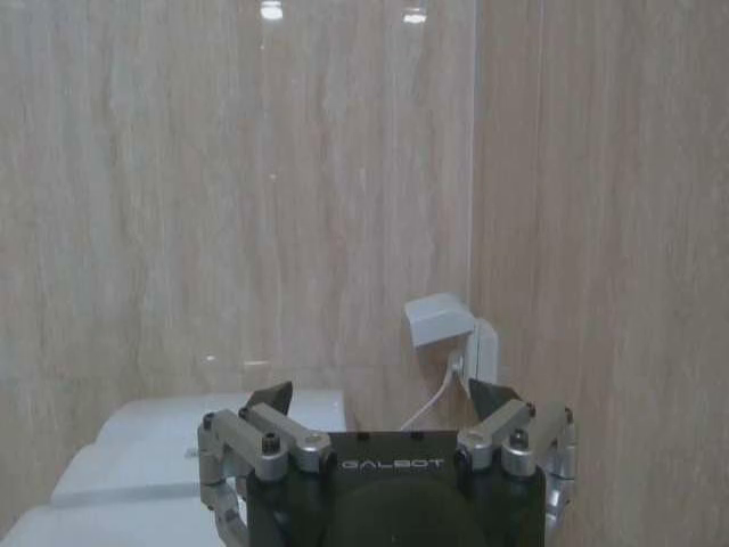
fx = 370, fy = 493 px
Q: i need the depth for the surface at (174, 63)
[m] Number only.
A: 0.706
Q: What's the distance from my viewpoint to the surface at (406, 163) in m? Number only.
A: 0.757
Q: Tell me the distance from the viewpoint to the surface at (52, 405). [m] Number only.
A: 0.758
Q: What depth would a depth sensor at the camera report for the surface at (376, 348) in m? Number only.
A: 0.790
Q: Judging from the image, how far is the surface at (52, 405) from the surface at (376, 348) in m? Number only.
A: 0.679
